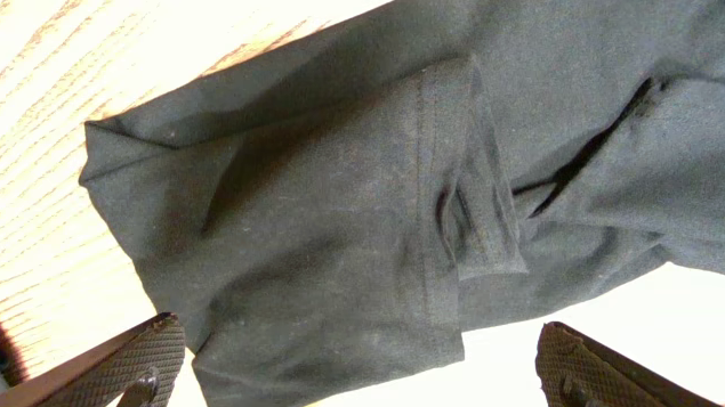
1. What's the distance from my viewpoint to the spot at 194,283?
about 206 millimetres
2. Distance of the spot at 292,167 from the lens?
about 177 millimetres
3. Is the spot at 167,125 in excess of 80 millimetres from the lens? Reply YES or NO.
YES
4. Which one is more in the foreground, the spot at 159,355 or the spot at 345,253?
the spot at 159,355
